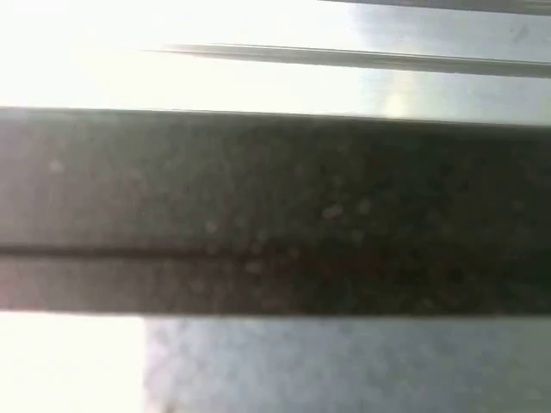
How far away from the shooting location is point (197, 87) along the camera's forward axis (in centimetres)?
20.3

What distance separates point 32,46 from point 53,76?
0.067 ft

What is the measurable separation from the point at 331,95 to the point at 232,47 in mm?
65

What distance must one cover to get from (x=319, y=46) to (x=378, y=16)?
4.0cm

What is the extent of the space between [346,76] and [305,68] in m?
0.026

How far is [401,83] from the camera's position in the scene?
20.9 cm

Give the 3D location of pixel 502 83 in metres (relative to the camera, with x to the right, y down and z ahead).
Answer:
(0.143, -0.081, 0.211)

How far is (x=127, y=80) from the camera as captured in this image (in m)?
0.201

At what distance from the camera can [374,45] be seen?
0.666 feet

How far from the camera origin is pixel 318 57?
0.204m

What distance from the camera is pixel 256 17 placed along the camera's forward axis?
0.199m

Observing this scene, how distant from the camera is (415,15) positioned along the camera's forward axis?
0.204m

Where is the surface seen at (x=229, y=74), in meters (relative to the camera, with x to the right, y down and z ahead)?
(-0.027, -0.083, 0.204)

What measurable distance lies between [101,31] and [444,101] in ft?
0.694

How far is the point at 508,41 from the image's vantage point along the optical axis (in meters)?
0.208

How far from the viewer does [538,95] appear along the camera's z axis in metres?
0.212

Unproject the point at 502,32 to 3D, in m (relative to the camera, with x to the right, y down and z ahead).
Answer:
(0.141, -0.111, 0.208)

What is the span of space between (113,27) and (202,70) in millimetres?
57
